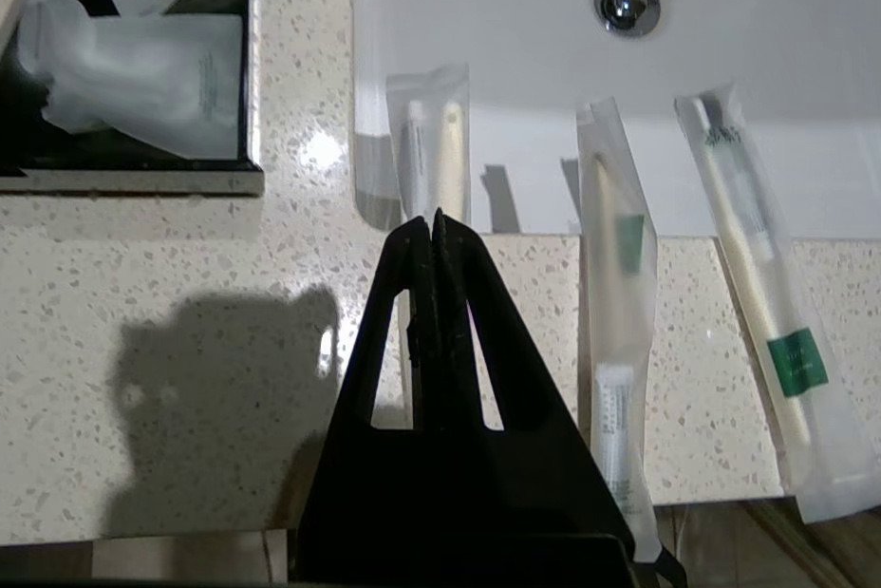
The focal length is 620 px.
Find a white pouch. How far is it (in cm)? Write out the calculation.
Position in the image: (833, 472)
Edge pixels: (687, 97), (847, 514)
Apparent size = √((847 - 687)² + (514 - 97)²) = 447 px
Physical size ≈ 21.7 cm
Depth = focal length · physical size / apparent size = 620 · 21.7 / 447 = 30.1 cm
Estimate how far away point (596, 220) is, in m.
0.295
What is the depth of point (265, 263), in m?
0.275
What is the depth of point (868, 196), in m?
0.486
